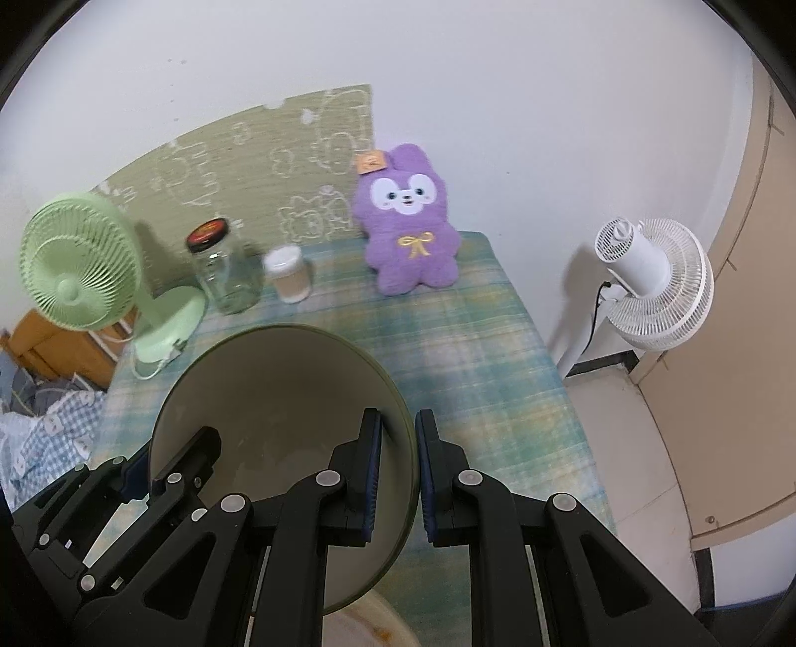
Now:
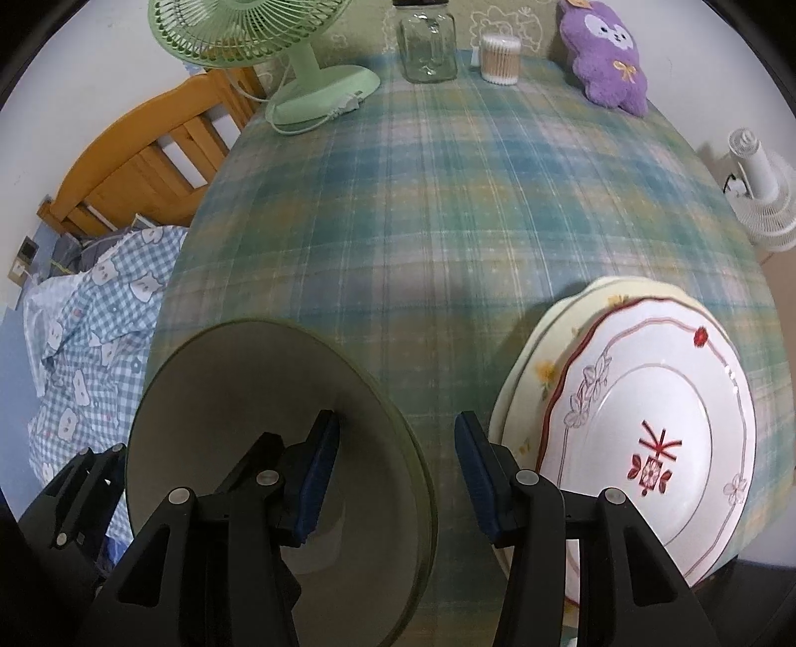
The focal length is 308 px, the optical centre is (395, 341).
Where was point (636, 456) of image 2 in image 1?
out of view
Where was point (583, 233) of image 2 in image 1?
hidden
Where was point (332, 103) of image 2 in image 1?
[163, 349]
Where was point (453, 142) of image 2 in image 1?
hidden
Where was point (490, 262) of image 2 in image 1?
hidden
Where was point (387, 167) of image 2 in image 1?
hidden
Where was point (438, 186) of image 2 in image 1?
hidden
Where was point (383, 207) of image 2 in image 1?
hidden
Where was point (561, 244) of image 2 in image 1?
hidden
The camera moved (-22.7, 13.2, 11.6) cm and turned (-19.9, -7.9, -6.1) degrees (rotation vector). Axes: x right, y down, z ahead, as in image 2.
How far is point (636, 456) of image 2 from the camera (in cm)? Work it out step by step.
Match in image 1: out of view, so can't triangulate
Estimated depth ≈ 12.0 cm
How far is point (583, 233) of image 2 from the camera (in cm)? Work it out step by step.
Match in image 1: hidden, so can't triangulate
Estimated depth ≈ 19.8 cm
